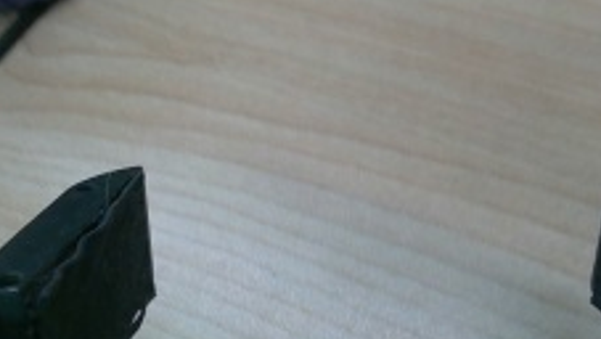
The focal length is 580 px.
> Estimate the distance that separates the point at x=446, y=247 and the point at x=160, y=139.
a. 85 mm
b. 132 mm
a
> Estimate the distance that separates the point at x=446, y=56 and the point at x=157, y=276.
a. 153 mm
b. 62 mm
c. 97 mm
c
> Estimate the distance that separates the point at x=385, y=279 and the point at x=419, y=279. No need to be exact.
8 mm
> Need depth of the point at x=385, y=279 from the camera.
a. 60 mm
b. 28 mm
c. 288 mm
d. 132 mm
d
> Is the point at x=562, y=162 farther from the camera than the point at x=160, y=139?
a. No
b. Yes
a
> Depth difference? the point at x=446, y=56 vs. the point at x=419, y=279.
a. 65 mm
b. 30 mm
b
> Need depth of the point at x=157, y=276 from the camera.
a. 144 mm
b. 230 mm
a
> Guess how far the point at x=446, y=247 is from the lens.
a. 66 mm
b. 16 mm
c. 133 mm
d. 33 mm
c
